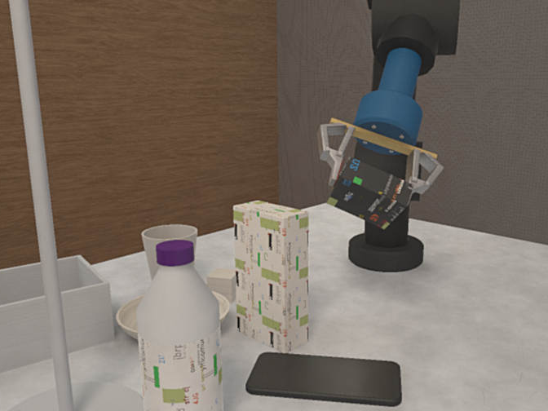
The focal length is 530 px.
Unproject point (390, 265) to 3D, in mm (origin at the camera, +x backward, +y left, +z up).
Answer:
(-848, -190, -98)

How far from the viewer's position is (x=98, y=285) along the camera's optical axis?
2.062 ft

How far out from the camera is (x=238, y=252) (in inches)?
25.04

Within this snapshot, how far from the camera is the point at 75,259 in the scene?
73.1 cm

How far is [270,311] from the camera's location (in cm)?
61.2

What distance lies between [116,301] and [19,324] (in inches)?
7.31

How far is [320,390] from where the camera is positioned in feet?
1.704

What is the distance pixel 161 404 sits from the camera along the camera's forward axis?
0.430m

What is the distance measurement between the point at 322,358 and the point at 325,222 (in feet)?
1.991

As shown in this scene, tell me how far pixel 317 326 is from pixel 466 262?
36.2 cm

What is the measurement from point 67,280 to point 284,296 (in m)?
0.322

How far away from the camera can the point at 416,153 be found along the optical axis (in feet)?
1.978

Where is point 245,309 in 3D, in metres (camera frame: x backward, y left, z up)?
(-0.646, 0.035, -0.127)

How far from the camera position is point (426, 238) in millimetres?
1035

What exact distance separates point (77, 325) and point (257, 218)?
0.798ft

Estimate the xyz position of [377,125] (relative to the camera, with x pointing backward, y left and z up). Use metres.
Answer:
(-0.599, -0.119, 0.092)

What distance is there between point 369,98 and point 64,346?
408 mm

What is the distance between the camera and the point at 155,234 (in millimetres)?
802
